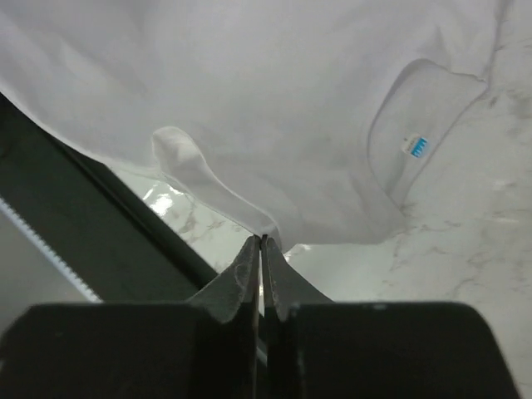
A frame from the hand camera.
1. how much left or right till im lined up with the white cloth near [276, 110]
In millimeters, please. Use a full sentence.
Centering the tool tip on the white cloth near [276, 110] calls for a sideways translation of 18 mm to the right.
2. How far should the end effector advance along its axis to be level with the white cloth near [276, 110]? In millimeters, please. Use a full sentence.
Looking down the gripper's axis, the fingertips are behind the white cloth near [276, 110] by 250 mm.
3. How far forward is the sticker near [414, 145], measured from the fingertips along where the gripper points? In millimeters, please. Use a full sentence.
In the pointing direction, the distance still to close between the jaws and the sticker near [414, 145] is 199 mm.
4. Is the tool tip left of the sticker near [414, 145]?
yes
